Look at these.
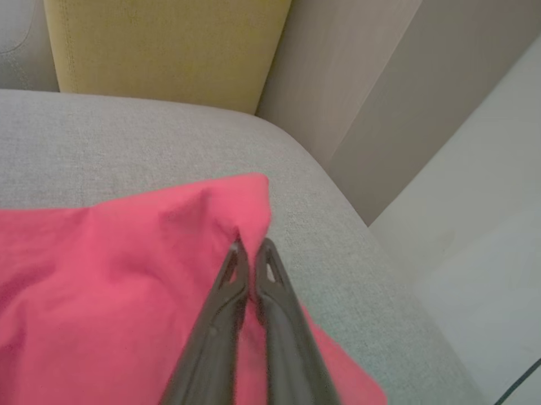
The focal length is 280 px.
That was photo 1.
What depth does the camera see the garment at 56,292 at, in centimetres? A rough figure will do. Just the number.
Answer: 11
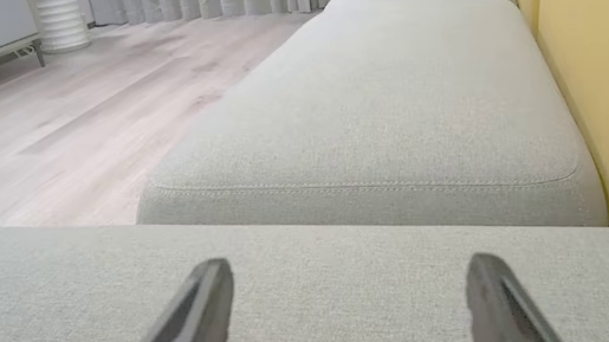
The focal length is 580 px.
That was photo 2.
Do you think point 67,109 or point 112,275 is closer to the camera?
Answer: point 112,275
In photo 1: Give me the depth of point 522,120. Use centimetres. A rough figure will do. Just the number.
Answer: 43
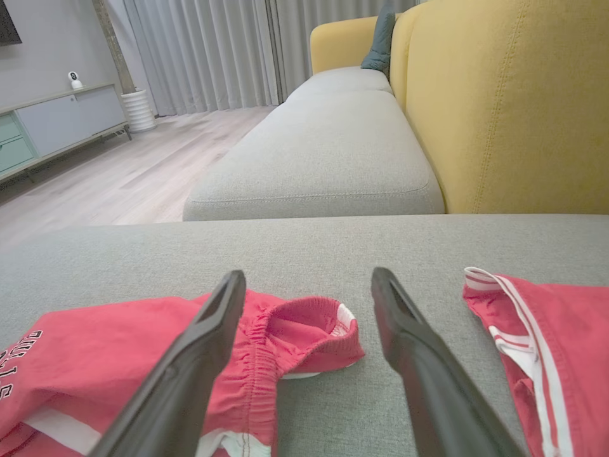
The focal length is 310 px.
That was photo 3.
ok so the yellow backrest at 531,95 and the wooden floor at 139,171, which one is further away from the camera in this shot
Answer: wooden floor
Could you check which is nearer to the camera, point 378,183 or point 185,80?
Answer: point 378,183
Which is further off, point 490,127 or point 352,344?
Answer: point 490,127
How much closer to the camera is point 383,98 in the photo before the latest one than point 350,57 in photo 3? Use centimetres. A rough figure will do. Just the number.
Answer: 174
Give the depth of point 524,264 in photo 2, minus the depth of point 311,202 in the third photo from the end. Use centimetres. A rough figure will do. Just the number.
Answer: 13
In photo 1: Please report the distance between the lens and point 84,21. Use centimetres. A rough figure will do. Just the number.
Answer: 31
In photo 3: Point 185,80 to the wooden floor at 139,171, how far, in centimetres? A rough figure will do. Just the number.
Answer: 216
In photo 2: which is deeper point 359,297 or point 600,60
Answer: point 600,60
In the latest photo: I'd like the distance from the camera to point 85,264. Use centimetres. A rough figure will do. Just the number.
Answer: 42
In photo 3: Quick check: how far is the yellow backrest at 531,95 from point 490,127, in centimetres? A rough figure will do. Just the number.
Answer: 6
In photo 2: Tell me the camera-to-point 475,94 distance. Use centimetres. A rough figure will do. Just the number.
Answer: 80
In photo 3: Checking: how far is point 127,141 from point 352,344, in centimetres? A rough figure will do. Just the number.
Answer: 336
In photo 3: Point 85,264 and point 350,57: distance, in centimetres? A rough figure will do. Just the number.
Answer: 262
